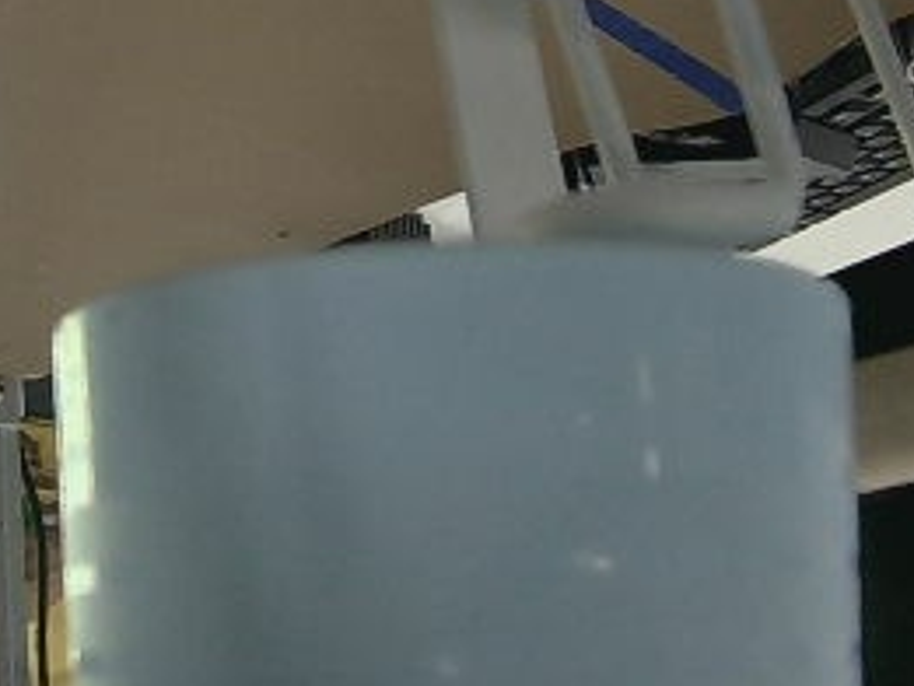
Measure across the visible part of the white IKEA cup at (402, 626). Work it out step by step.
True size ~ 5.8 cm
Edge pixels: (76, 632), (857, 618)
Apparent size = sqrt((857 - 76)**2 + (632 - 618)**2) = 781 px
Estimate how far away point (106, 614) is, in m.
0.119
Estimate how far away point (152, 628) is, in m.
0.114
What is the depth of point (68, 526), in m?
0.128
